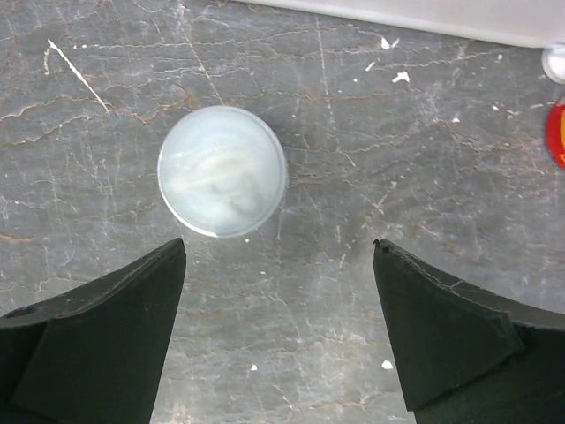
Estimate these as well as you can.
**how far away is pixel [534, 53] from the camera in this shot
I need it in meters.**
About 0.223 meters

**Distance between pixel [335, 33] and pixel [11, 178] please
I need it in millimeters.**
About 265 millimeters

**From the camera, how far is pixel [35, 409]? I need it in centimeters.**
About 6.4 centimeters

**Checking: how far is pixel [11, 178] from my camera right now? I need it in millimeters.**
About 262 millimeters

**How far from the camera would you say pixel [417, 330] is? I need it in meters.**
About 0.103 meters

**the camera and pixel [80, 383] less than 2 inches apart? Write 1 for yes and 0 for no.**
0

